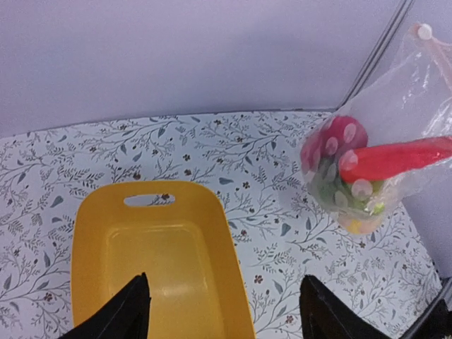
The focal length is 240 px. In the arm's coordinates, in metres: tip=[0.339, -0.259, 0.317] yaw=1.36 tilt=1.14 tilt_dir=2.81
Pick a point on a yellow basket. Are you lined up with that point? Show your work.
Yellow basket: at (179, 243)
Spot straight below the gripper: (176, 317)
Error right in the picture ≈ -0.004 m
Error up in the picture ≈ 0.129 m
Picture right, in the arm's axes = (cos(yaw), sin(yaw)) = (cos(1.36), sin(1.36)) = (0.209, 0.978)
Picture up, in the arm's axes = (-sin(yaw), cos(yaw)) = (-0.978, 0.209)
Move = error right × picture right + error up × picture up = -0.004 × (0.209, 0.978) + 0.129 × (-0.978, 0.209) = (-0.127, 0.023) m
Goal = tip + move = (0.339, -0.259) + (-0.127, 0.023) = (0.212, -0.236) m
Distance to move = √((-0.127)² + 0.023²) = 0.129 m
Lined up (within 0.02 m)? 0.129 ≥ 0.02, so no
